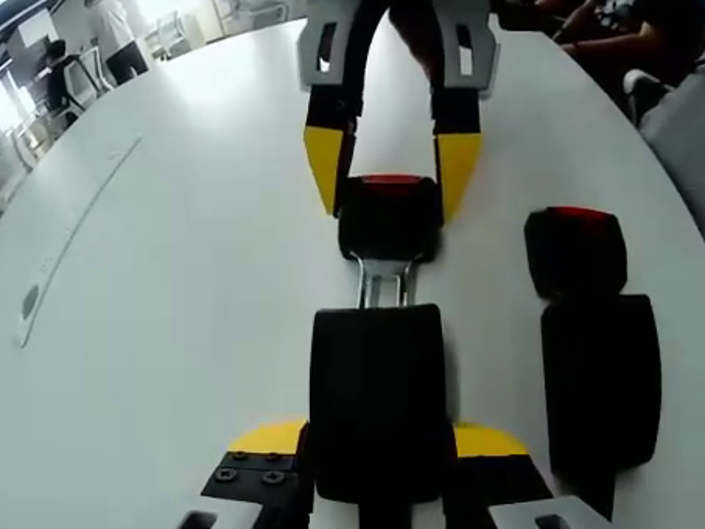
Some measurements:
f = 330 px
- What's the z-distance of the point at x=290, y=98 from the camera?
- 29.6 centimetres
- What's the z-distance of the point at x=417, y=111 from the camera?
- 24.5 centimetres
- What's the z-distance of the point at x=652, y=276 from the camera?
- 13.0 centimetres
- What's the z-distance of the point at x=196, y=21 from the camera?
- 307.3 centimetres
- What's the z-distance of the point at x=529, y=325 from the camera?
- 13.4 centimetres
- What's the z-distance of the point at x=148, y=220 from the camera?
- 22.8 centimetres
